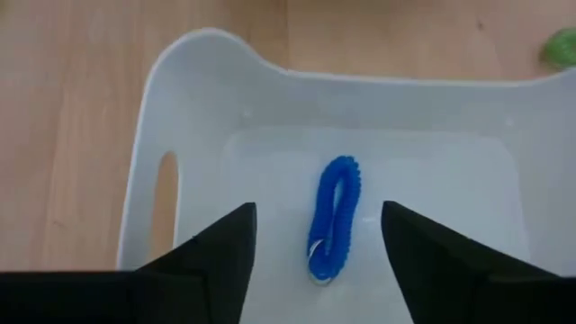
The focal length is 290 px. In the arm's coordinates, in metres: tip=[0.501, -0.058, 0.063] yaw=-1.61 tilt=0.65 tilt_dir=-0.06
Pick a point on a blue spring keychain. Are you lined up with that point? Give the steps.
Blue spring keychain: at (332, 216)
Spot straight below the gripper: (305, 226)
Offset right in the picture ≈ 0.015 m
Offset up in the picture ≈ 0.006 m
Picture right, in the arm's axes = (cos(yaw), sin(yaw)) = (cos(-1.61), sin(-1.61)) = (-0.039, -0.999)
Picture up, in the arm's axes = (-sin(yaw), cos(yaw)) = (0.999, -0.039)
Move = offset right * picture right + offset up * picture up = 0.015 * (-0.039, -0.999) + 0.006 * (0.999, -0.039) = (0.005, -0.015) m
Goal = tip + move = (0.501, -0.058) + (0.005, -0.015) = (0.506, -0.073) m
Length of the move = sqrt(0.005^2 + (-0.015)^2) = 0.016 m
Lined up (within 0.02 m)? 0.016 < 0.02, so yes
